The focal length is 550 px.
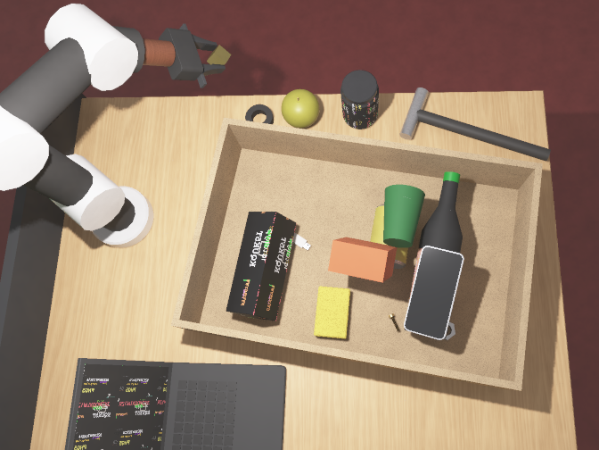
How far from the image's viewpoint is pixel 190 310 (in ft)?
3.37

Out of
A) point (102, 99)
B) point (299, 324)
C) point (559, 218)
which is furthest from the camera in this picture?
point (559, 218)

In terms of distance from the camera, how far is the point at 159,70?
7.465 feet

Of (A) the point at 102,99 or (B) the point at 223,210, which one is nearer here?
(B) the point at 223,210

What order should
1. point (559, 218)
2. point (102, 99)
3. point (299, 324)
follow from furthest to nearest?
point (559, 218) > point (102, 99) > point (299, 324)

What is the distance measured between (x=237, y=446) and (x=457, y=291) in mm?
500

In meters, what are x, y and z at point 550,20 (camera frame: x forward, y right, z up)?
(2.131, 0.994, 0.808)

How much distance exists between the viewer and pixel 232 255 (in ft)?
3.67

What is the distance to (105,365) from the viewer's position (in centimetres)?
94.3

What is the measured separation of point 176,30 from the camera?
0.99 m

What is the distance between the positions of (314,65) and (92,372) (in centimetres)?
159.9

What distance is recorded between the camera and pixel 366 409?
1014 millimetres

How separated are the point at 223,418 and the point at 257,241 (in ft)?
1.08

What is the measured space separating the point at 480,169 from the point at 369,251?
28.5cm

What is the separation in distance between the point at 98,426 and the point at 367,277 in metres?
0.50

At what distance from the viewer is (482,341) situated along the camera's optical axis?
1.02m

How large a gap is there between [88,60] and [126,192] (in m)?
0.35

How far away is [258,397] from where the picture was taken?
103.2 centimetres

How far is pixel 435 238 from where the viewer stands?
0.97 meters

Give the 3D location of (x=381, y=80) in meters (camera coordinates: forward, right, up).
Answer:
(2.149, 0.320, 0.564)

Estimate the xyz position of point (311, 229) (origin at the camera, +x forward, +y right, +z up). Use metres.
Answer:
(1.114, 0.025, -0.010)
